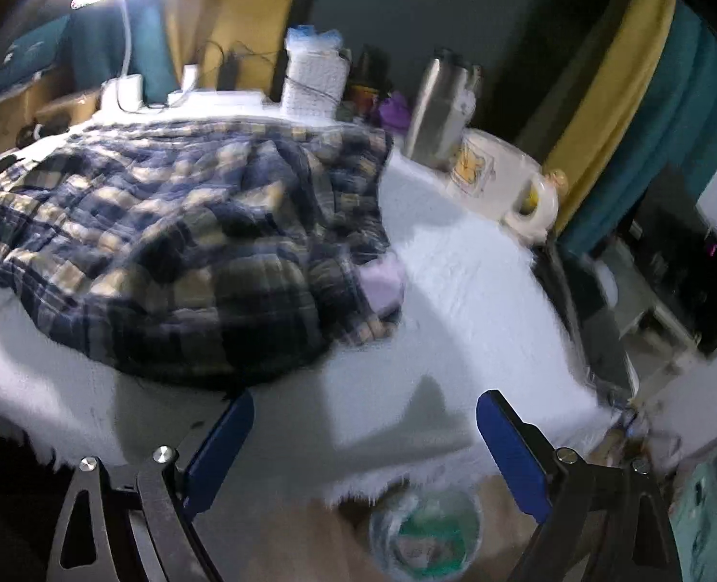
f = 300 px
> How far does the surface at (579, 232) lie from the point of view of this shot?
About 23.7 inches
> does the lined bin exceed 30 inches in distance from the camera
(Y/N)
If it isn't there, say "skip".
N
